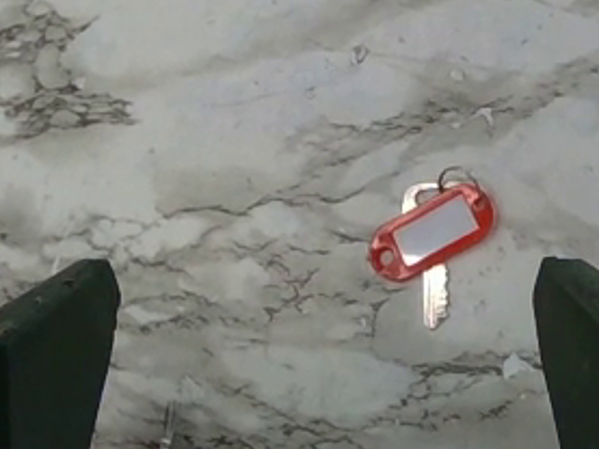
If I'm looking through this camera, how far away is the spot at pixel <338, 262> in m? Digits only.
Answer: 0.320
In this photo, does the spot at pixel <513, 11> lie less than 0.5 metres from the point the shot was taken from? True or false?
Answer: True.
How far away from the viewer does the spot at pixel <213, 339> sit in m? Digits only.
Answer: 0.334
